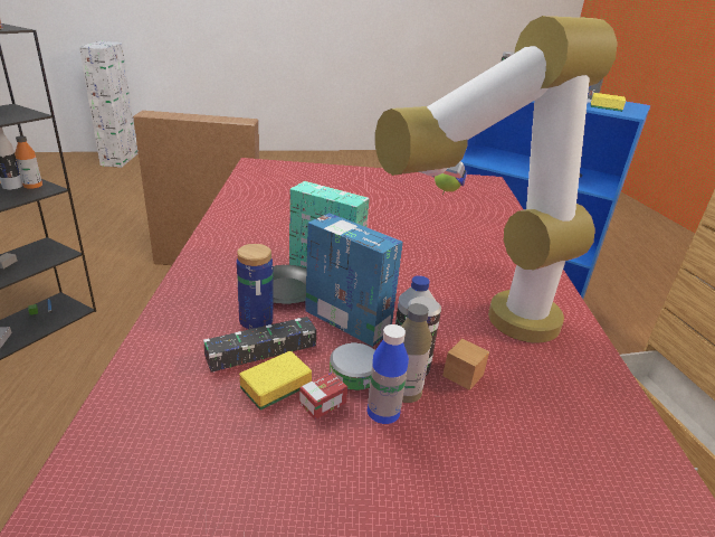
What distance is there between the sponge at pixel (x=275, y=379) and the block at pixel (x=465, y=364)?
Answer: 0.304 meters
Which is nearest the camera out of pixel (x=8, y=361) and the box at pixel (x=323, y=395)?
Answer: The box at pixel (x=323, y=395)
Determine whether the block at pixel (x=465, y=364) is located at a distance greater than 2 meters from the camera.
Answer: No
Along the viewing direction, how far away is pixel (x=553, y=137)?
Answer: 0.851 meters
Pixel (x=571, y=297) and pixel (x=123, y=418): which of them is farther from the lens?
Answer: Pixel (x=571, y=297)
